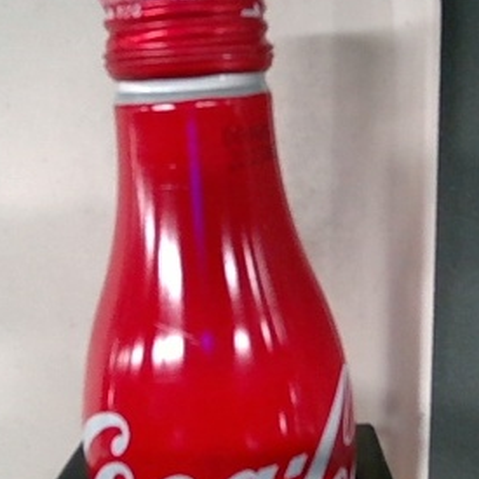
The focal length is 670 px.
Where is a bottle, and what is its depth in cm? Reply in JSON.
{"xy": [218, 408], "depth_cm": 10.5}
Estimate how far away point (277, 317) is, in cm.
11.0
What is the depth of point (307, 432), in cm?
11.0
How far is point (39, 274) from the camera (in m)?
0.182
